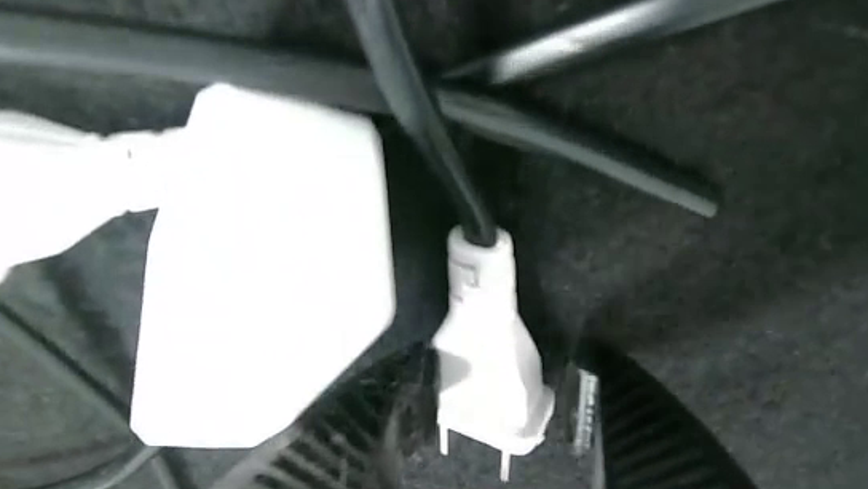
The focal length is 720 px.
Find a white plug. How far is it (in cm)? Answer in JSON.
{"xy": [489, 336], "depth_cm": 11.1}
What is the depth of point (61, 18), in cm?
8.0
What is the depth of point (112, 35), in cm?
7.9
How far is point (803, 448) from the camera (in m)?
0.14
